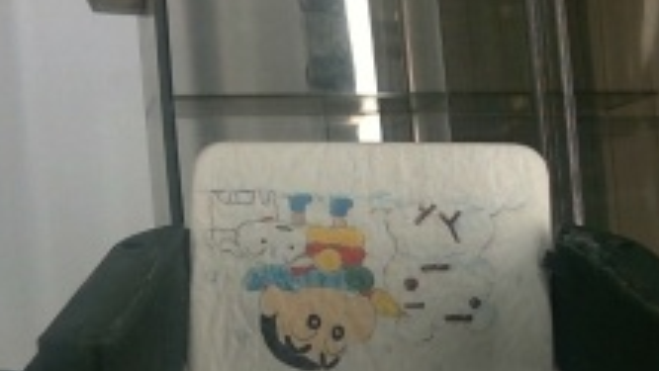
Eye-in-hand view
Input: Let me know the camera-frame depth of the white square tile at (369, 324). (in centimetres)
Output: 8.6 centimetres
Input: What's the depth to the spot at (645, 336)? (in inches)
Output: 2.8 inches
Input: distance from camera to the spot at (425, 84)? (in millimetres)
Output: 161 millimetres
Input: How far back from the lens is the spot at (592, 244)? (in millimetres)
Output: 85 millimetres
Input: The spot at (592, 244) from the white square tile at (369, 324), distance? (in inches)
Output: 1.2 inches
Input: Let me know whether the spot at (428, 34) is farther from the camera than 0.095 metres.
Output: yep
